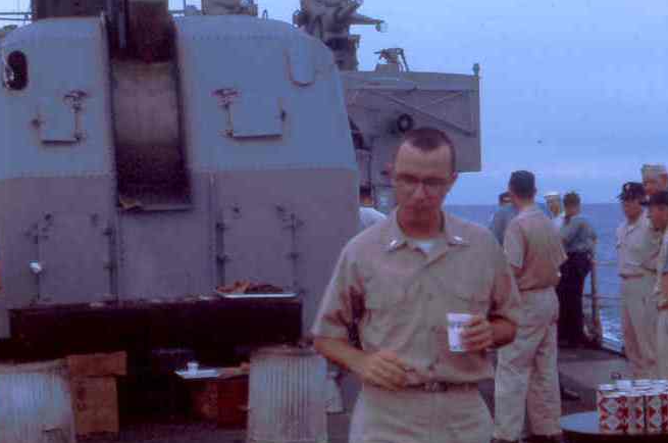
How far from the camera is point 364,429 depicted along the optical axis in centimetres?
399

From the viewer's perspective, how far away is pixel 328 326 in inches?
162

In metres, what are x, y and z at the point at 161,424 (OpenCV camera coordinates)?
(-1.33, 1.56, 10.23)

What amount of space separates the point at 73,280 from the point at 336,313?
608cm

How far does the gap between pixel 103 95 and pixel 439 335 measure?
672cm

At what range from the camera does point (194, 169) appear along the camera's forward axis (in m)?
10.1

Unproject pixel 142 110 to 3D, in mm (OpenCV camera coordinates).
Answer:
(-1493, -861, 10359)

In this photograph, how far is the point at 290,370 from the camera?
8.62 meters

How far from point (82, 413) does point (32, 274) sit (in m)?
1.11

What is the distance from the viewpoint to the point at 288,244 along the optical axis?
1015 cm

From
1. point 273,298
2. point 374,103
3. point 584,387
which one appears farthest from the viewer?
point 374,103

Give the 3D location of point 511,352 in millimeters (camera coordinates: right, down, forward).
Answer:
(1147, 847, 8587)

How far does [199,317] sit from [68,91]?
223 cm

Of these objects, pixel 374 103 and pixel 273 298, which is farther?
pixel 374 103

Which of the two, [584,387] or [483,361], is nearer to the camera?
[483,361]

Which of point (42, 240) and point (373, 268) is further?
point (42, 240)

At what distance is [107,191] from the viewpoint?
999 cm

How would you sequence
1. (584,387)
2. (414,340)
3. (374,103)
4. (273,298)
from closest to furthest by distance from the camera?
(414,340) < (273,298) < (584,387) < (374,103)

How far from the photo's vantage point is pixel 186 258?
1005cm

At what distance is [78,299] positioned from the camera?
32.3 feet

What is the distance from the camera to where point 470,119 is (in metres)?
23.2

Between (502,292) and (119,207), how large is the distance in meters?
6.23

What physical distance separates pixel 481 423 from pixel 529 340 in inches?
183
